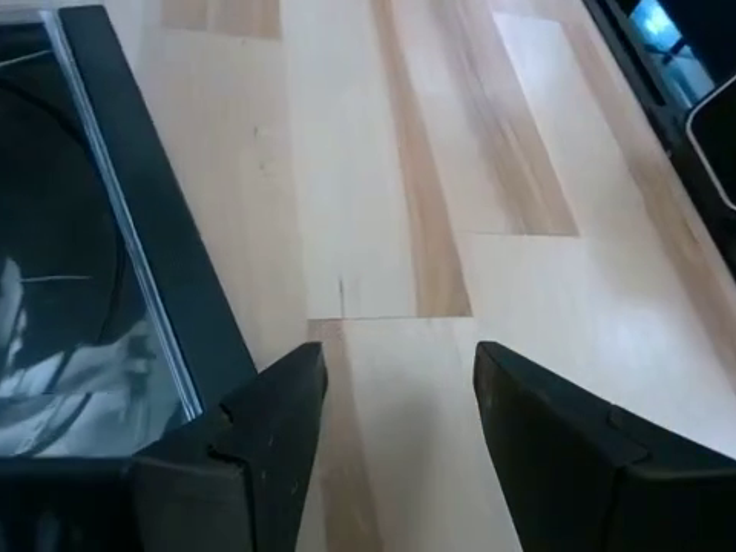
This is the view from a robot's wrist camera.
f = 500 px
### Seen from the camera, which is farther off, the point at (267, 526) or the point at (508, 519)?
the point at (508, 519)

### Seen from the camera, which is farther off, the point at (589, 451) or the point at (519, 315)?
the point at (519, 315)

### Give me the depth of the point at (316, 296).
about 115 mm

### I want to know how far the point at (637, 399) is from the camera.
about 129 mm

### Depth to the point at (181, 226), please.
about 109 mm

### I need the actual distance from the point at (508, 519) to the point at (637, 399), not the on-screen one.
about 49 mm

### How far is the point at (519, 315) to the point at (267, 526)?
about 86 mm

